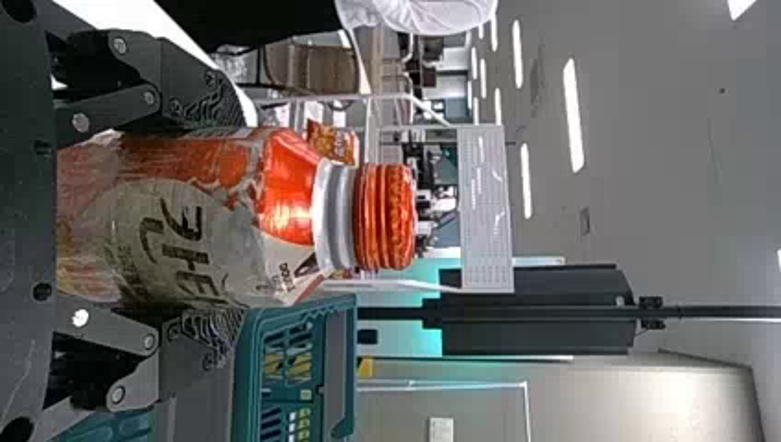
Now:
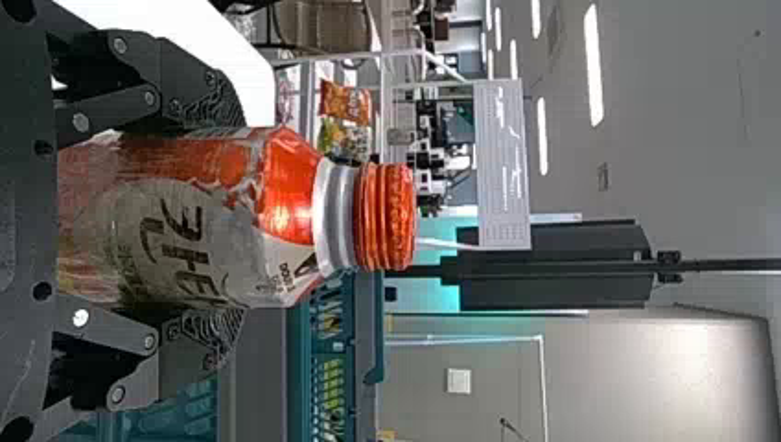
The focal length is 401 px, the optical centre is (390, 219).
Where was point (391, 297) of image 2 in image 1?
[372, 340]
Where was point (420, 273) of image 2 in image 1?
[402, 315]
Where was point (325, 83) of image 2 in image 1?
[311, 123]
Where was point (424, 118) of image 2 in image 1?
[411, 160]
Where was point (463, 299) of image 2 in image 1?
[445, 343]
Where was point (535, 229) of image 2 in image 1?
[518, 272]
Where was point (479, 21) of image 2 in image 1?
[465, 70]
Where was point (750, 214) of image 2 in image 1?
[727, 261]
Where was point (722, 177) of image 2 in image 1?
[699, 224]
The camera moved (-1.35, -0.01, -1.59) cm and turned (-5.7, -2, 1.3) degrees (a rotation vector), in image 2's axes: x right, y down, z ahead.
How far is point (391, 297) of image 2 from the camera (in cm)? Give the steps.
Match in image 1: (372, 340)
Lens distortion: small
Without the rotation = (372, 340) rotated by (5.7, 2, -1.3) degrees = (389, 298)
Parallax in x = 389 − 391 = -2 px, too small to triangulate
Depth by eye ≈ 180.5 cm
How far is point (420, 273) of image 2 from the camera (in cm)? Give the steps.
Match in image 1: (402, 315)
Lens distortion: small
Without the rotation = (402, 315) rotated by (5.7, 2, -1.3) degrees = (417, 273)
Parallax in x = 417 − 420 = -3 px, too small to triangulate
Depth by eye ≈ 152.1 cm
